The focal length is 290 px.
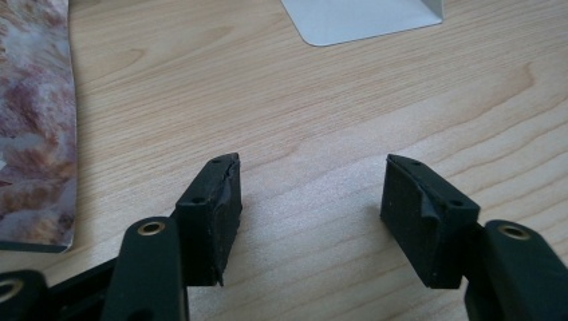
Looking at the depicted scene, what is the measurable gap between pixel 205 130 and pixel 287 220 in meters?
0.055

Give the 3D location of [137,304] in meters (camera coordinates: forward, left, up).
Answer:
(0.048, 0.024, -0.024)

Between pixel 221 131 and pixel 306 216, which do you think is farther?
pixel 221 131

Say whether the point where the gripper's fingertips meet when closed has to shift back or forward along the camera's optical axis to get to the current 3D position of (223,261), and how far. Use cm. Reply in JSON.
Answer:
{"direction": "back", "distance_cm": 3.8}

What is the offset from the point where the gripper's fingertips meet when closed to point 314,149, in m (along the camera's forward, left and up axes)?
(0.009, -0.003, 0.013)

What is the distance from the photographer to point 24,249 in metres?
0.086

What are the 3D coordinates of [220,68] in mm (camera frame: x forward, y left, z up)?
(150, 33, 48)

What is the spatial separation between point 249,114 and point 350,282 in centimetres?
8.1

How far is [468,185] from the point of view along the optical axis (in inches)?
4.48

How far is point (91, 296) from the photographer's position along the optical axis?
0.062m

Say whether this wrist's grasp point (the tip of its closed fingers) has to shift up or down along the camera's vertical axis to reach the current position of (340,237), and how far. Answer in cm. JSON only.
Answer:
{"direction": "down", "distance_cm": 2.0}

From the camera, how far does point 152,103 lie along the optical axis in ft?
0.449

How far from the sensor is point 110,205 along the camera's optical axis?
109mm

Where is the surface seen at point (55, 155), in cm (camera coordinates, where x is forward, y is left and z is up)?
(10.5, 8.3, 0.2)

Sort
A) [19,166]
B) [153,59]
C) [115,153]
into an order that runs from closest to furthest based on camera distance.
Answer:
[19,166]
[115,153]
[153,59]

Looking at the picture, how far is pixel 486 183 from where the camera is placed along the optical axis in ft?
0.374

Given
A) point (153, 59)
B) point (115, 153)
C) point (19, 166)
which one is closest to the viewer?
point (19, 166)

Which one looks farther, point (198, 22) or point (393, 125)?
point (198, 22)

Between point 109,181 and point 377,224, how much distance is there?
0.104 meters

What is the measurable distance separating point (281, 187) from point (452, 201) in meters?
0.062

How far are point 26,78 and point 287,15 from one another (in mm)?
134

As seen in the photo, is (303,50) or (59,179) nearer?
(59,179)

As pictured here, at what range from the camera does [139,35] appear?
16.6cm

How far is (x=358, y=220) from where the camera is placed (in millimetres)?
106

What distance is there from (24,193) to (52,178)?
0.036 ft

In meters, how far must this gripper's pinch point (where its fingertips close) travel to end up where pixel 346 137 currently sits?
0.028

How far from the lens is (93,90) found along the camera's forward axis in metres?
0.142
